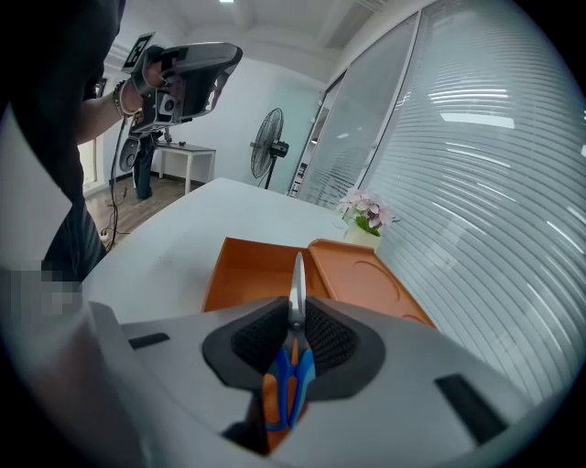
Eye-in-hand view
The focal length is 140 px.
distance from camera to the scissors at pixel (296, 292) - 11.2 cm
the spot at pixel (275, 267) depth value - 20.9 cm
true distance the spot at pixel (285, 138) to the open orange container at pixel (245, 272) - 247.4 cm
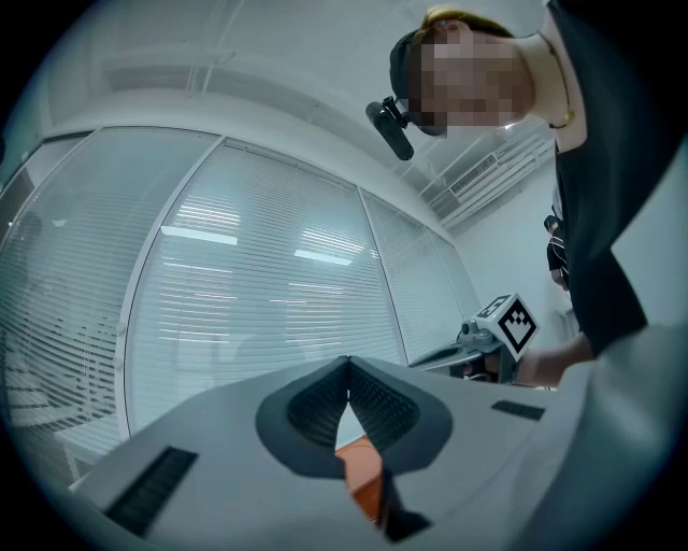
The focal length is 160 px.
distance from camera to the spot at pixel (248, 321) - 47.0 cm
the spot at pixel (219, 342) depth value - 39.2 cm
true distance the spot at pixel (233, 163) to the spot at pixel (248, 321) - 86.4 cm
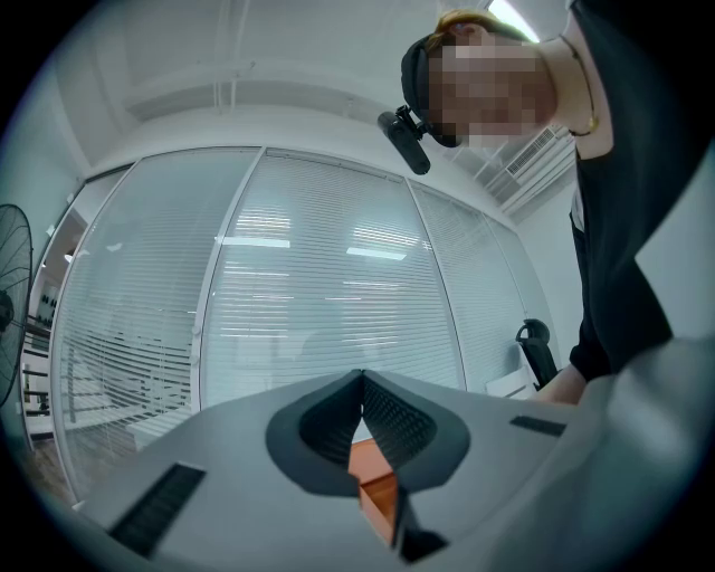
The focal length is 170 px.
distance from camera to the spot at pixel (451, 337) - 77.3 cm
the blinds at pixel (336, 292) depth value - 67.0 cm
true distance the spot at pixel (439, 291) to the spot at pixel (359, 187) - 80.3 cm
